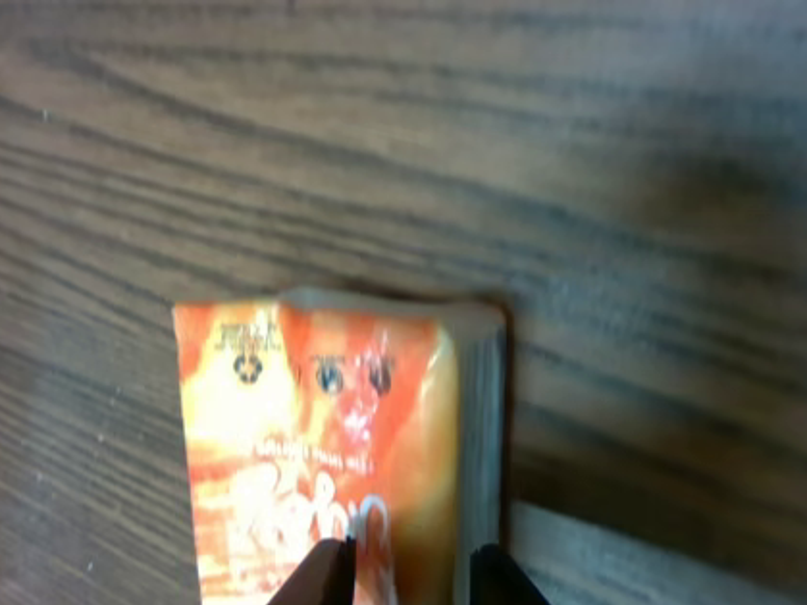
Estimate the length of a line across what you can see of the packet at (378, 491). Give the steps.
Actual span ≈ 5.6 cm
Edges: (191, 485), (497, 495)
Apparent span = √((497 − 191)² + (495 − 485)²) = 306 px
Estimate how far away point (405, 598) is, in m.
0.095
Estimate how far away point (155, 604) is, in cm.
15.2
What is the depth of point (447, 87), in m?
0.102
